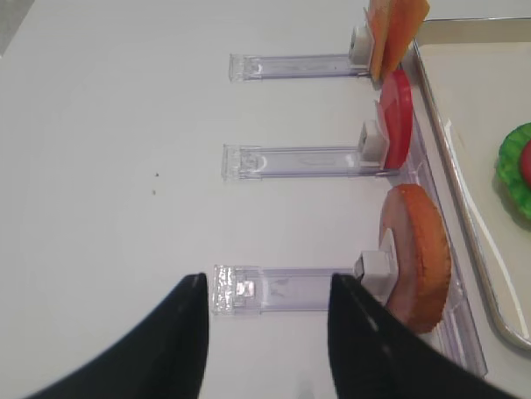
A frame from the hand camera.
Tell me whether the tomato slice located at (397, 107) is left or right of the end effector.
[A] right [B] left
[A] right
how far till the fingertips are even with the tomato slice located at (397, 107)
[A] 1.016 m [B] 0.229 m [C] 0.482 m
[B] 0.229 m
